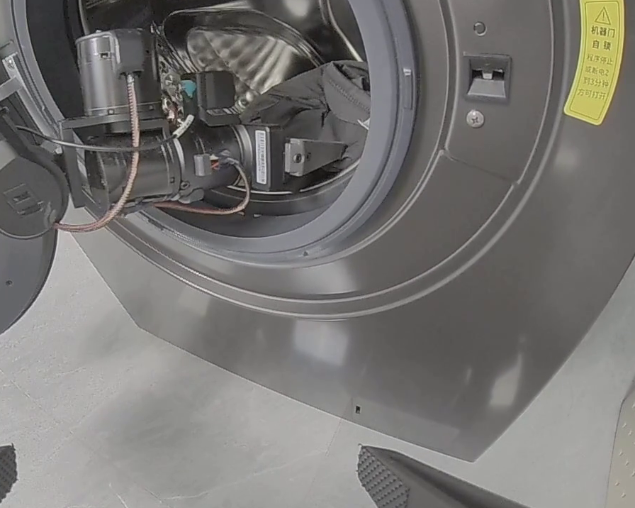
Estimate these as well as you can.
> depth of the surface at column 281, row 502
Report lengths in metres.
Along the camera's viewing axis, the surface at column 281, row 502 is 0.439 m out.
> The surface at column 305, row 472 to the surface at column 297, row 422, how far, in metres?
The Euclidean distance from the surface at column 305, row 472 to the surface at column 297, row 422 measures 0.076 m.
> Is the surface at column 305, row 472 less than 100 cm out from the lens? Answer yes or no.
Yes.
